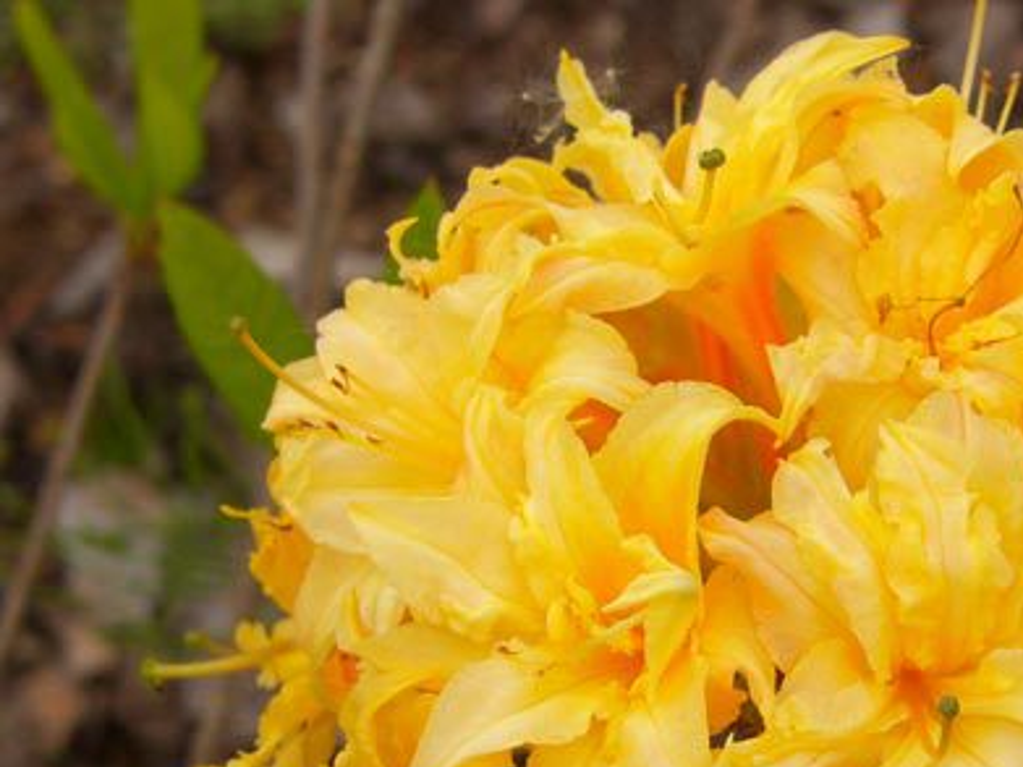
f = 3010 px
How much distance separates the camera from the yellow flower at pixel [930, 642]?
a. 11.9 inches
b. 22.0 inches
a
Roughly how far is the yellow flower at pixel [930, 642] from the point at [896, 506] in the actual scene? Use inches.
0.6 inches
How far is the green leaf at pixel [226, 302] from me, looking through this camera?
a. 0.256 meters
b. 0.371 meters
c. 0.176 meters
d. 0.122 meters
b
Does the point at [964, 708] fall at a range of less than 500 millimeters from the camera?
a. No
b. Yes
b
